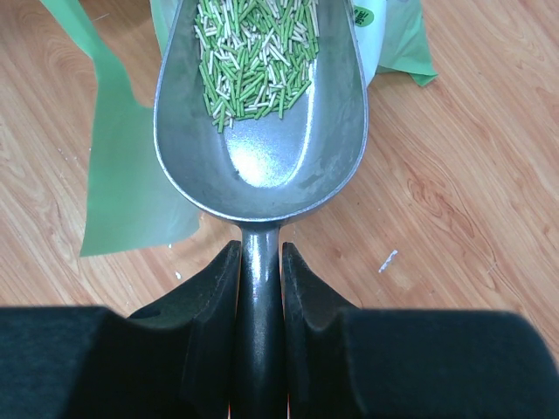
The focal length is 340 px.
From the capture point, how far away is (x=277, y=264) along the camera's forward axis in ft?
0.38

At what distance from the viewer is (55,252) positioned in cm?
28.2

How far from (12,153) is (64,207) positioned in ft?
0.21

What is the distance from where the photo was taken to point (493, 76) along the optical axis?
34.4 cm

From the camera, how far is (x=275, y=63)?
156 millimetres

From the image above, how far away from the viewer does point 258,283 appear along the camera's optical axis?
11.2 cm

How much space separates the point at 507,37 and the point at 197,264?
15.21 inches

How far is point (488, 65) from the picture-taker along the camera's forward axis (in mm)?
345

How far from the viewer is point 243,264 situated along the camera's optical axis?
4.58 inches

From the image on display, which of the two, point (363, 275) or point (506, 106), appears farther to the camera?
point (506, 106)

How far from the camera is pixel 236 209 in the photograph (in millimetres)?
127

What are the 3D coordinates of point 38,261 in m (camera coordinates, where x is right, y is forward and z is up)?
(-0.199, 0.280, -0.045)

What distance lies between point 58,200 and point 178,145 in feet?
0.70

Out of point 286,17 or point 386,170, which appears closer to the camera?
point 286,17

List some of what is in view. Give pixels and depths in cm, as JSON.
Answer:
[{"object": "stray grain", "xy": [389, 259], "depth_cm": 31.1}, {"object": "scoop", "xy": [262, 166], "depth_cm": 15.0}]

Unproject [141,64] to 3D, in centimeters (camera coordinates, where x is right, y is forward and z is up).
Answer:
(-12.4, 30.8, 13.1)

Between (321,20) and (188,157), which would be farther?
(321,20)

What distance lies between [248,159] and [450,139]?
26.0 centimetres
